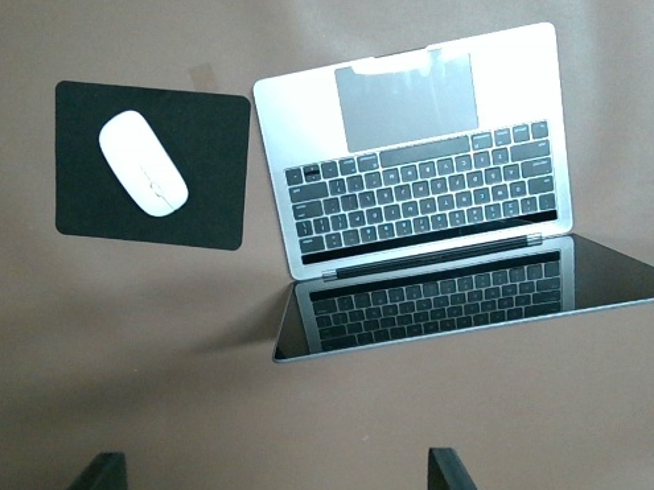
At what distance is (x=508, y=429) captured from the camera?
58.5 cm

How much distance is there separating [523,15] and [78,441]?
679 mm

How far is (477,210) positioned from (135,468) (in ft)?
1.630

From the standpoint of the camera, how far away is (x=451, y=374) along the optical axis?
0.575 metres

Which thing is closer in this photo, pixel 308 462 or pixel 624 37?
pixel 624 37

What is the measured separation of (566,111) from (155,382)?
53.3 cm

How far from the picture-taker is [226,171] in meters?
0.543

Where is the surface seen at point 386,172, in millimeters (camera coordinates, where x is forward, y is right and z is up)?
(537, 61, 75)

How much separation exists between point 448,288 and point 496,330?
0.511 ft

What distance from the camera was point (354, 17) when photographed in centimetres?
51.9

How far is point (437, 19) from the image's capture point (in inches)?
20.42

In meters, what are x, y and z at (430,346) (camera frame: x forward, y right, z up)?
(0.570, 0.114, -0.114)

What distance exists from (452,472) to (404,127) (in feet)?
1.445

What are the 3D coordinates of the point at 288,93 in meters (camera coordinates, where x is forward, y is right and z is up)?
(0.525, -0.039, 0.154)

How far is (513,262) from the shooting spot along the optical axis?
0.493 m

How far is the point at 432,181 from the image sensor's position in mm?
538

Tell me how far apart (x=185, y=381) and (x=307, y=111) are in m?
0.330

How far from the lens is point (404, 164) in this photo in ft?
1.759

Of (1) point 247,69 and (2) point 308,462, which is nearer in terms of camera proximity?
(1) point 247,69

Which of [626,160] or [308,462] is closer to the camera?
[626,160]

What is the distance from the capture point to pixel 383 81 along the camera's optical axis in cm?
52.4
